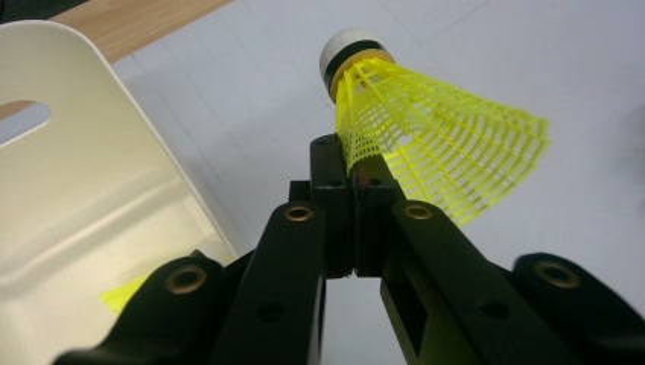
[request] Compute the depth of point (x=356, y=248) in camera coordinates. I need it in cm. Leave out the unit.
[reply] 9.0
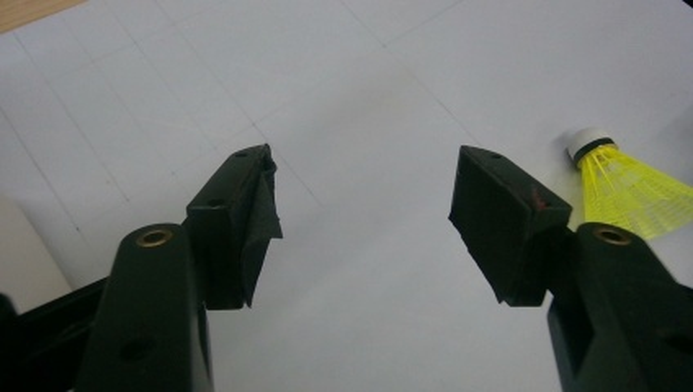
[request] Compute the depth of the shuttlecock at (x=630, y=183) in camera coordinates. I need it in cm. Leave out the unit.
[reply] 22.1
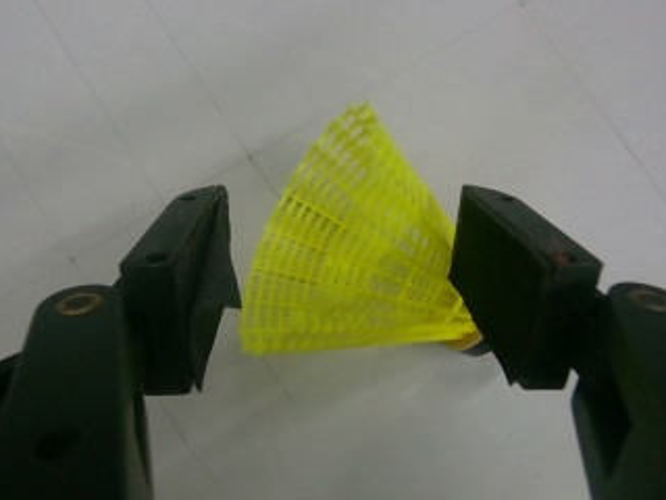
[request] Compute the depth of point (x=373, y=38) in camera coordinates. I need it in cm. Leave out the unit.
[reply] 15.9
